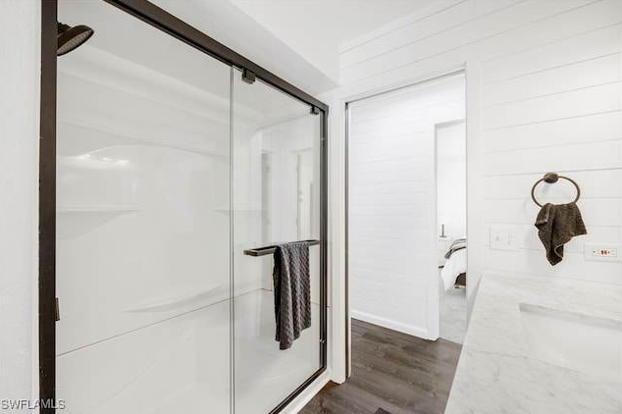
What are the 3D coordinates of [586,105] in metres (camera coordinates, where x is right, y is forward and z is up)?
(1.27, 1.32, 0.47)

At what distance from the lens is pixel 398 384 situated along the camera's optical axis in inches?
81.0

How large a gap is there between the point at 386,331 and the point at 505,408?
8.82 feet

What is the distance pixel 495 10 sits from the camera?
1545 millimetres

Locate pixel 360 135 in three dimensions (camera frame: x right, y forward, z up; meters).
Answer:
(0.56, 3.21, 0.80)

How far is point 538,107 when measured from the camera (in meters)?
1.43

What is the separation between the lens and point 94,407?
1184 millimetres

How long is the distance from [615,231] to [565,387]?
3.74ft

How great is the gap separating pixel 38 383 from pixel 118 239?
0.57 metres

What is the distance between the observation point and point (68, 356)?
111 centimetres

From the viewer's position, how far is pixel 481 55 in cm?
159

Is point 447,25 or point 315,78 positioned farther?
point 315,78

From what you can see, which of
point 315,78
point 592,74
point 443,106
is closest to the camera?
point 592,74

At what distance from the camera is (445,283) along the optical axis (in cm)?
391

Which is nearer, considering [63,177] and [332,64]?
[63,177]

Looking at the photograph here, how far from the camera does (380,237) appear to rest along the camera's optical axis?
3.08 m

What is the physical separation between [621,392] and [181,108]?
1.79 meters

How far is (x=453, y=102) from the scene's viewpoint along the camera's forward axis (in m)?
2.63

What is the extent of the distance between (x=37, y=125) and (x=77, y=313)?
762 mm

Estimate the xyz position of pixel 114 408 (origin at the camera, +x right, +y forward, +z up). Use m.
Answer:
(-0.86, 1.25, -0.88)

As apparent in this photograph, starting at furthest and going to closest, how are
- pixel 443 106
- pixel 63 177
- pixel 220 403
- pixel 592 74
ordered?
pixel 443 106, pixel 220 403, pixel 592 74, pixel 63 177

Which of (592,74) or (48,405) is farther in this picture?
(592,74)

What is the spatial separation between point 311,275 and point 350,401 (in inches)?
33.9
